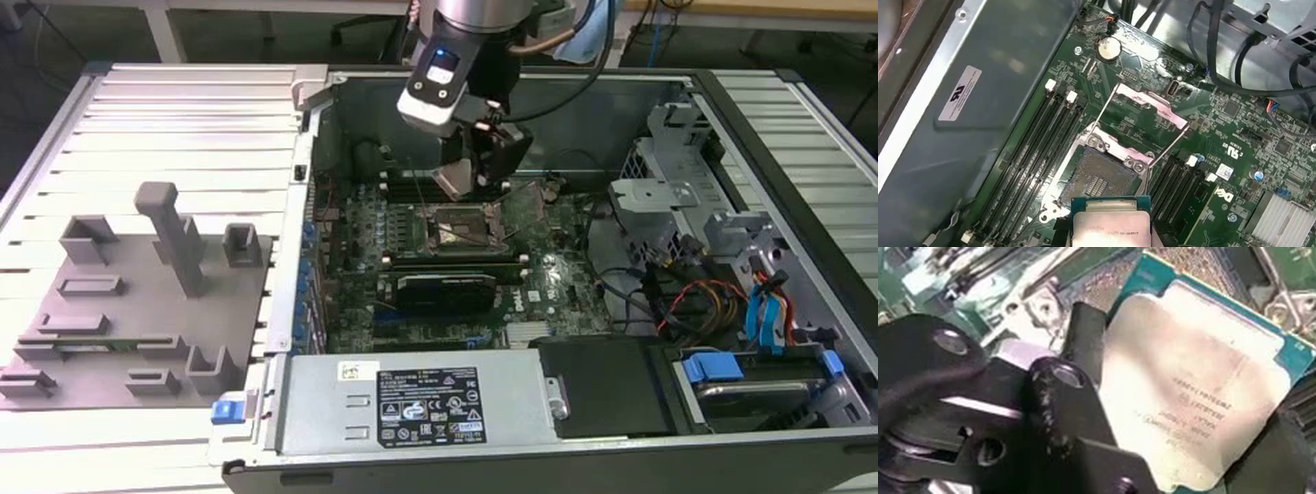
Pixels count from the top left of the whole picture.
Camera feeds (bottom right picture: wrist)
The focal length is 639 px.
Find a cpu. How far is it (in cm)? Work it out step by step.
Position in the image: (1197, 386)
Edges: (1104, 339), (1259, 430)
Size in pixels = sqrt((1259 - 1104)**2 + (430 - 339)**2) = 180 px
Actual size ~ 4.2 cm
Depth = focal length * actual size / size in pixels = 639 * 4.2 / 180 = 14.9 cm
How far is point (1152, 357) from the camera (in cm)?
14.0
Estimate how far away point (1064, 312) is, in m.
0.23
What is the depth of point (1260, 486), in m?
0.14
